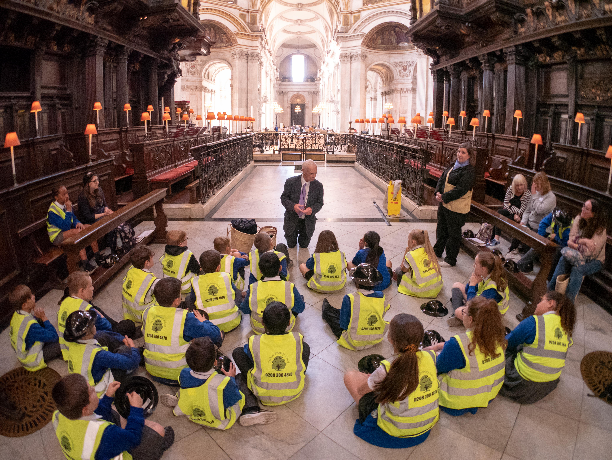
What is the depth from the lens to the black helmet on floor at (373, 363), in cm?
311.9
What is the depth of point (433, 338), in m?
3.426
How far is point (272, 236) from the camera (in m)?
5.848
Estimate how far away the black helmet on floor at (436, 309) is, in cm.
423.0
